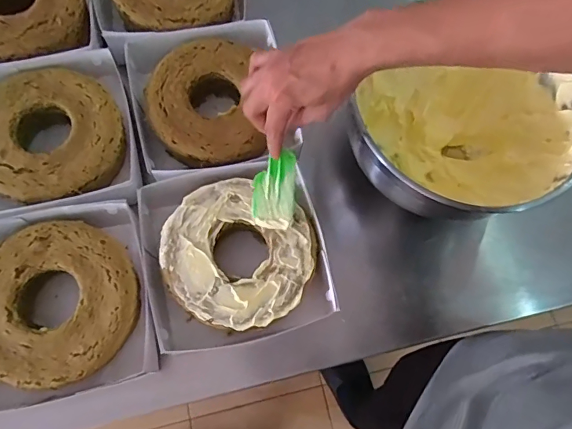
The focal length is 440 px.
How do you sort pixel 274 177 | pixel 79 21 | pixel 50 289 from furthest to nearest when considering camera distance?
pixel 79 21, pixel 50 289, pixel 274 177

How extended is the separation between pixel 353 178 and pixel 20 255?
459 mm

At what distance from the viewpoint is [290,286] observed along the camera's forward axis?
51.0cm

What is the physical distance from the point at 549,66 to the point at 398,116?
26.9cm

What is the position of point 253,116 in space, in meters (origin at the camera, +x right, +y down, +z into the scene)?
(-0.035, -0.105, 0.468)

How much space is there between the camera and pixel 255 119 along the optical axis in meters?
0.471

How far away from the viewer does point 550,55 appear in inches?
14.18

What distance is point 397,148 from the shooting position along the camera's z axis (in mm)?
656

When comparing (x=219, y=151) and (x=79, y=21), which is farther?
(x=79, y=21)

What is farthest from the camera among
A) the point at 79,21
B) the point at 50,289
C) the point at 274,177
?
the point at 79,21

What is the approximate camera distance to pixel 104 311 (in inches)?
19.23

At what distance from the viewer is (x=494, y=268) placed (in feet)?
2.155

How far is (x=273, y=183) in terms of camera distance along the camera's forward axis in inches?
20.35

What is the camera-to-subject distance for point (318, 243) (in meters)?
0.545

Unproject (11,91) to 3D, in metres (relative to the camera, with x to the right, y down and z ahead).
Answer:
(-0.363, -0.163, 0.575)

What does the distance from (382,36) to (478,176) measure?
31.4 centimetres

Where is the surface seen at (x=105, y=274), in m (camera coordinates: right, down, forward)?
(-0.209, 0.069, 0.503)

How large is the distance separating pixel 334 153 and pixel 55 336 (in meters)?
0.438

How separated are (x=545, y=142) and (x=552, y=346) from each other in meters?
0.262

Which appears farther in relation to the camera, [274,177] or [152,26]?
[152,26]

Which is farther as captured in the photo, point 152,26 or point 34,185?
point 152,26

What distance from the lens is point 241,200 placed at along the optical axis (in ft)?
1.776

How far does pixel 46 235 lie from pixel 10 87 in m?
0.217
